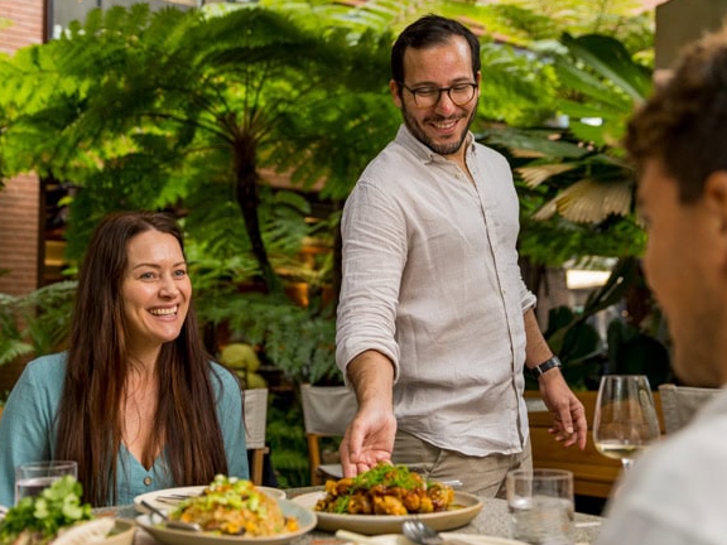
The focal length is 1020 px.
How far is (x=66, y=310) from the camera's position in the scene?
19.5 ft

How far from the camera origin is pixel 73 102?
630cm

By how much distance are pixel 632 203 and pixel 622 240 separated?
5.75ft

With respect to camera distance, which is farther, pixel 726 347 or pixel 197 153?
pixel 197 153

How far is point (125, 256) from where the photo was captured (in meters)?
2.46

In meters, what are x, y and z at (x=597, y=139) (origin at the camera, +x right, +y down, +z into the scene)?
(1.34, -0.76, 5.85)

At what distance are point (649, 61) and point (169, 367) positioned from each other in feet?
24.0

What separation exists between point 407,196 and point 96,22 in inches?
164

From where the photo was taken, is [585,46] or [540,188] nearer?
[585,46]

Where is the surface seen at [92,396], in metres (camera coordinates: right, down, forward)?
(-0.60, 0.28, 2.27)

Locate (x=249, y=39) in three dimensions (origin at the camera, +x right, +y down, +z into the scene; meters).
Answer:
(-0.66, -1.35, 5.91)

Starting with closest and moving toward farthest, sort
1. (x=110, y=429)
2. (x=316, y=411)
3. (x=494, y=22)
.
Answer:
1. (x=110, y=429)
2. (x=316, y=411)
3. (x=494, y=22)

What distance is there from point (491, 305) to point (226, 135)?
422cm

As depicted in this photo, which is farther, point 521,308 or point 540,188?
point 540,188

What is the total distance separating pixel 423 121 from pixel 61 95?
4452 millimetres

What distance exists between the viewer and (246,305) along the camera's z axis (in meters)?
5.67

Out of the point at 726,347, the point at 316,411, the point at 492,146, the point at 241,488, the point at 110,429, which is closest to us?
the point at 726,347

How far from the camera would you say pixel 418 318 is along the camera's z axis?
2.28 metres

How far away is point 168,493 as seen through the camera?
174 cm

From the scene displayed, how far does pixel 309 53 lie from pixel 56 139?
1.71 m

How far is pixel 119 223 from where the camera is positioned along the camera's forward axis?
2.47 meters

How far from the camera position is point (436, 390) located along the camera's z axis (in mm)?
2294

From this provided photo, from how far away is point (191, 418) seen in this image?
91.2 inches
